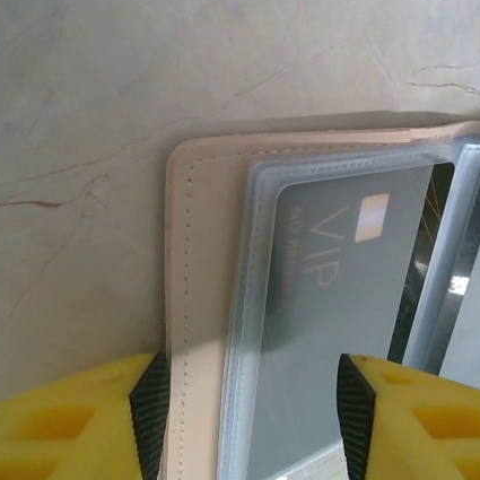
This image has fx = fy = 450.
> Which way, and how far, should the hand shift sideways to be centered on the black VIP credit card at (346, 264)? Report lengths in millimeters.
21 mm right.
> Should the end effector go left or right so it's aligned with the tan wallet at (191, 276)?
Left.
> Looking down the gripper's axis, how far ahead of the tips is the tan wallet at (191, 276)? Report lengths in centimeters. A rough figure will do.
About 1 cm.
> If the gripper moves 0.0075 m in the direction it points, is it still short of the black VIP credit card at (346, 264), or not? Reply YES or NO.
YES.
